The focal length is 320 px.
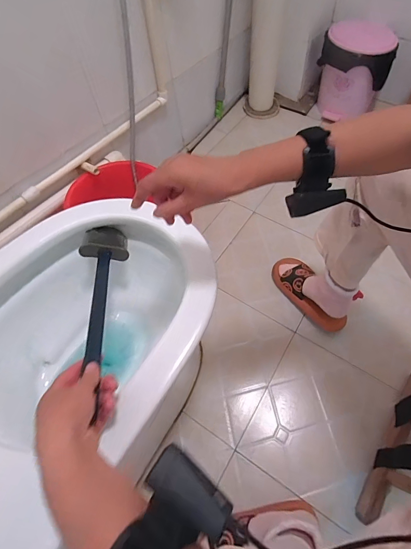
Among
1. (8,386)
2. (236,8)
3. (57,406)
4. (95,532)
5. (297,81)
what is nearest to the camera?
(95,532)

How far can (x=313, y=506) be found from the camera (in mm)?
695

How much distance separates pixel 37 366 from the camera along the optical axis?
2.105 feet

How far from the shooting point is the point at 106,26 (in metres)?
0.73

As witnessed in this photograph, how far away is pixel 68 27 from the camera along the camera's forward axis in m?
0.69

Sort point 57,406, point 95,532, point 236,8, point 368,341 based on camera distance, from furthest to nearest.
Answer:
point 236,8 → point 368,341 → point 57,406 → point 95,532

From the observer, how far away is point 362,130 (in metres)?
0.32

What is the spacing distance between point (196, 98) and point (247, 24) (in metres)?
0.43

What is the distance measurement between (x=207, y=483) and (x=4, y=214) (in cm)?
76.6

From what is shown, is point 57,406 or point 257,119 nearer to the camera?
point 57,406

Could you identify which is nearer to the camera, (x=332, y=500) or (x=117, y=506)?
(x=117, y=506)

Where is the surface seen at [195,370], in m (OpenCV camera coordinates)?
(-0.017, 0.224, 0.840)

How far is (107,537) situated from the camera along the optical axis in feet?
0.91

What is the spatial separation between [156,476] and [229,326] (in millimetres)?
595

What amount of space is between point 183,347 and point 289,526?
0.34 m

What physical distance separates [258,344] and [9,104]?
2.658 ft

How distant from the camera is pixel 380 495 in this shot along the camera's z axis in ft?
2.12

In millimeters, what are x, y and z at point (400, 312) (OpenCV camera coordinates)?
(523, 100, 832)

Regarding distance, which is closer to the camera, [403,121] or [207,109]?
[403,121]

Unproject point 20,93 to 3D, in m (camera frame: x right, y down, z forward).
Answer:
(-0.411, -0.408, 0.733)

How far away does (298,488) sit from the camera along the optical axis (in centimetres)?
71.4

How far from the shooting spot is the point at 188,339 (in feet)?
1.61

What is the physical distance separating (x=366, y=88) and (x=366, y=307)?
933mm
